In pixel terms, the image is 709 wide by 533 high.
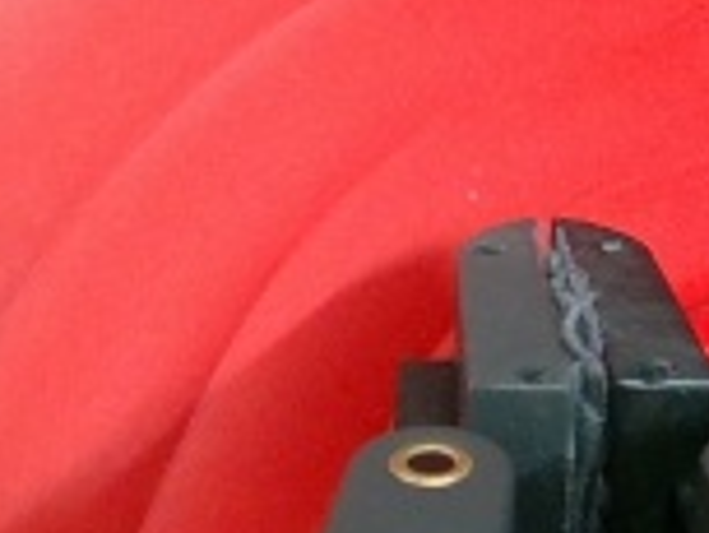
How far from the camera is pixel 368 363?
0.413 feet

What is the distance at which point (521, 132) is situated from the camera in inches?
5.59

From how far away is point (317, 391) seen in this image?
124 millimetres

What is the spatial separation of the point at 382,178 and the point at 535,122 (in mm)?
26

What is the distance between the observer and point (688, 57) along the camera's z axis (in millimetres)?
155

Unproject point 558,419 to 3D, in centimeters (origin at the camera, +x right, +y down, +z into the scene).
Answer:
(1.6, 1.2, 7.9)

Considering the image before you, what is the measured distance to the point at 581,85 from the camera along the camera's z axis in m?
0.15

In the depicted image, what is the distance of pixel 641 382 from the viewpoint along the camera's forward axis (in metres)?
0.08

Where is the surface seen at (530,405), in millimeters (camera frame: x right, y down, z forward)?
(14, 11, 79)

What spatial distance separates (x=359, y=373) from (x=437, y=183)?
0.03m

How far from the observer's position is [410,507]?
68 millimetres

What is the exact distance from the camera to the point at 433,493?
69mm

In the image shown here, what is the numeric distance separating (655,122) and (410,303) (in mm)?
52
